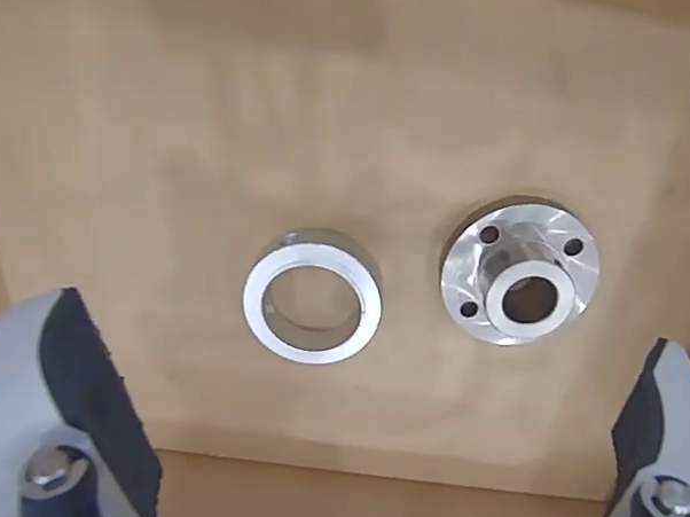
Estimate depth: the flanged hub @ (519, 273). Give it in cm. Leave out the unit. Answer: 17.7
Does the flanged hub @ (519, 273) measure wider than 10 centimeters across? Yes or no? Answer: No.
